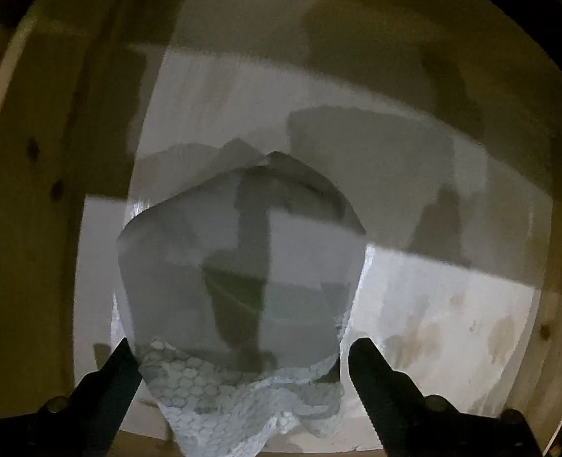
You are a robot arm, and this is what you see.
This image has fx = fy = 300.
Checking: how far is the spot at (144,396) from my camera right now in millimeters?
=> 132mm
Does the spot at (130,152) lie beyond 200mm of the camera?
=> no
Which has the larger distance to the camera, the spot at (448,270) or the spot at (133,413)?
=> the spot at (448,270)
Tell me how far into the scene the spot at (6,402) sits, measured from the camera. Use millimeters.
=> 76mm
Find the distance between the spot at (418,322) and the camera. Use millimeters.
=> 162mm
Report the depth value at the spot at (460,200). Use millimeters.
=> 166mm
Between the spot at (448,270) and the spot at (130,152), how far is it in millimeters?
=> 187mm
